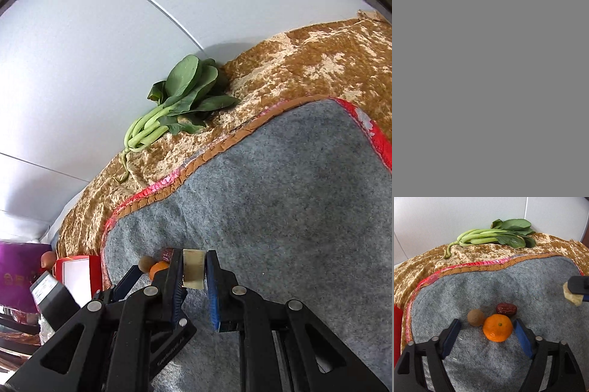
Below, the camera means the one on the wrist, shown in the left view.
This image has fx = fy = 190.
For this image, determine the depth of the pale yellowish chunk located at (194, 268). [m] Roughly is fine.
0.11 meters

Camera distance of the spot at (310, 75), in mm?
144 millimeters

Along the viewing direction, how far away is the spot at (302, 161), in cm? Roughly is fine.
13 centimeters

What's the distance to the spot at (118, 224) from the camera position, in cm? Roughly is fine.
26 centimeters

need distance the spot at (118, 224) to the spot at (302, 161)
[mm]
249 millimeters

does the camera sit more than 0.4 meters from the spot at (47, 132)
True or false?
False

